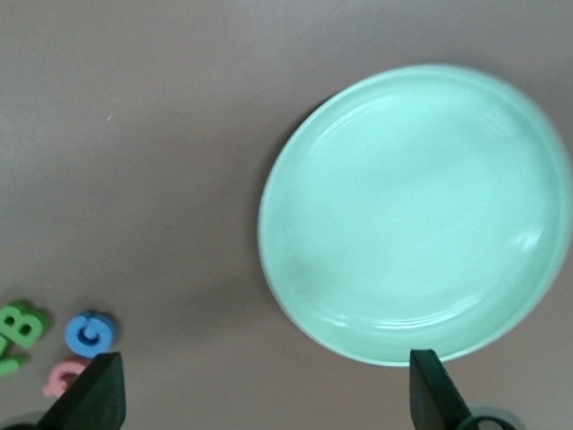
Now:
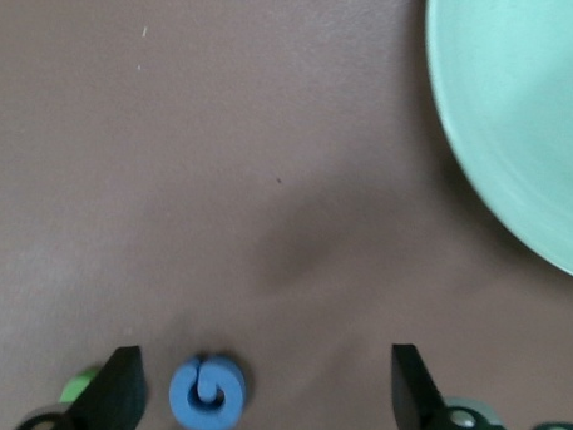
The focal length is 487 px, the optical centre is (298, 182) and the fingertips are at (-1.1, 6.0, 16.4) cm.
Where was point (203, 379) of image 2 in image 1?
[89, 326]
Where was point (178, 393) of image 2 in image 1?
[72, 330]
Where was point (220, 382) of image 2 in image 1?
[99, 330]
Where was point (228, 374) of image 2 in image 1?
[106, 327]
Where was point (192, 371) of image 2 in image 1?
[84, 320]
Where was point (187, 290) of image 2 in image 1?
[94, 274]
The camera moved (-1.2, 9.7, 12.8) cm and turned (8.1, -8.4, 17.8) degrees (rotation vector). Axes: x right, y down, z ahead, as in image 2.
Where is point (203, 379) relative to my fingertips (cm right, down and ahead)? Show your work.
Match in image 1: (89, 326)
Lens distortion: small
Without the rotation = (89, 326) rotated by (-8.1, 8.4, -17.8) degrees = (223, 444)
Parallax in y = 444 - 379 = 65 px
Pixels from centre = 444 - 182 = 262 px
Depth = (focal length * move down - pixels from centre * move ahead) / parallax = (487 * 9.7 - 262 * 12.8) / 65 = (4723.9 - 3353.6) / 65 = 1370.3 / 65 = 21.1 cm
Right of the camera = (x - centre x) * depth / focal length = (203 - 298) * 21.1 / 487 = -4.1 cm
Down from the camera = (y - centre y) * depth / focal length = (379 - 182) * 21.1 / 487 = 8.5 cm
From the fingertips = (right, down, depth) - fingertips = (-4.1, 8.5, 21.1) - (-1.1, 6.0, 16.4) = (-3.0, 2.5, 4.7) cm
Between the fingers? no
